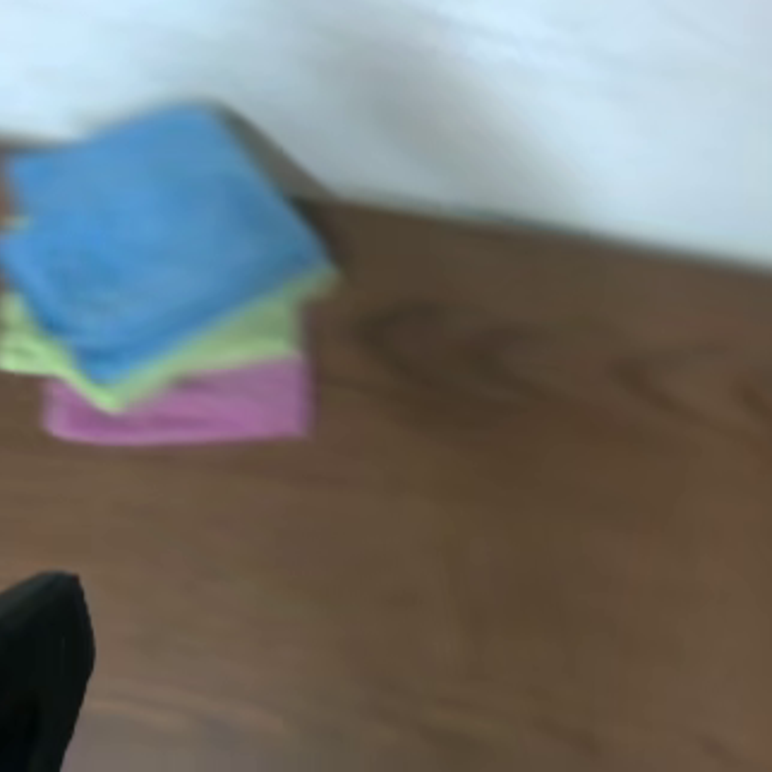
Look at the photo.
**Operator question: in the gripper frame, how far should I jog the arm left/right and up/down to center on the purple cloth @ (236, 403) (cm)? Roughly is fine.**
left 13 cm, down 18 cm

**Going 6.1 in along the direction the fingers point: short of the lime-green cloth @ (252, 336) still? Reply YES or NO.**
YES

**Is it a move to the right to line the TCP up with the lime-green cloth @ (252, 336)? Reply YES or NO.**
NO

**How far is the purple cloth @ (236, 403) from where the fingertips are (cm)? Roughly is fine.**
approx. 42 cm

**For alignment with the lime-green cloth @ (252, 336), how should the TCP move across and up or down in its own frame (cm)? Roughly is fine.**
left 12 cm, down 14 cm

